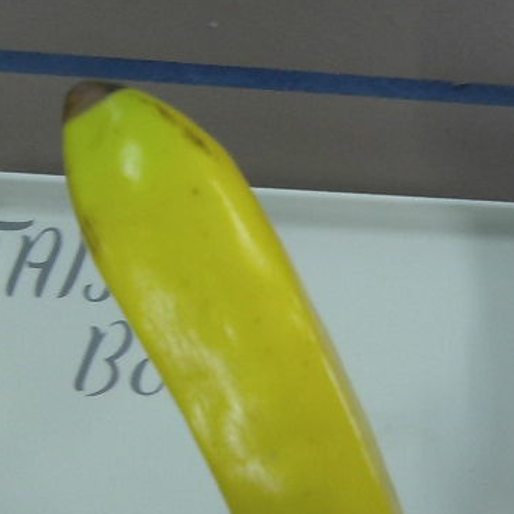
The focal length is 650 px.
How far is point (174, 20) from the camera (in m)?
0.287
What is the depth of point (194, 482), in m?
0.255
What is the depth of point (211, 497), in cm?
25.4
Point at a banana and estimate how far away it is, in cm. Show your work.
Position in the image: (190, 257)
Edge pixels: (164, 380), (312, 306)
Size in the image = √((312 − 164)² + (380 − 306)²) = 165 px
Real size ≈ 3.6 cm
Depth = focal length × real size / size in the image = 650 × 3.6 / 165 = 14.2 cm
